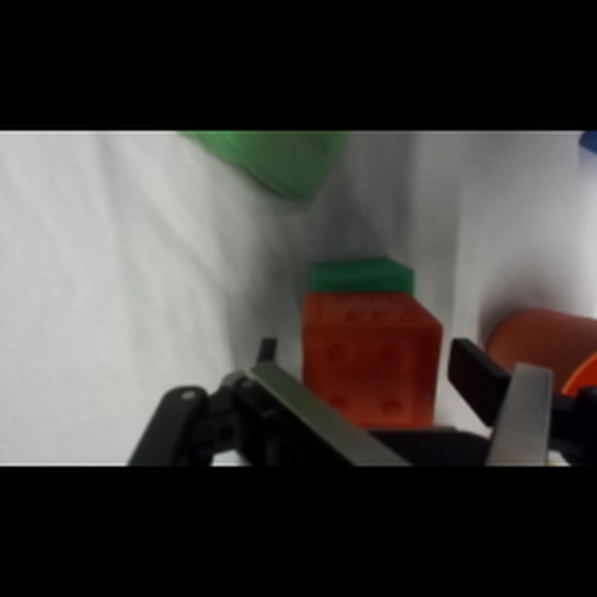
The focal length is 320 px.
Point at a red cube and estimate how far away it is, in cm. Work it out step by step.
Position in the image: (371, 363)
Edges: (305, 361), (438, 361)
Span in the image = 438 - 305 = 133 px
True span ≈ 5.2 cm
Distance from the camera = focal length * true span / span in the image = 320 * 5.2 / 133 = 12.5 cm
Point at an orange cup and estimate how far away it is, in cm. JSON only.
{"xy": [534, 339], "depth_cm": 19.6}
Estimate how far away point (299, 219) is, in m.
0.217
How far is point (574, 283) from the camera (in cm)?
22.8
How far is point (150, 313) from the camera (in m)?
0.232
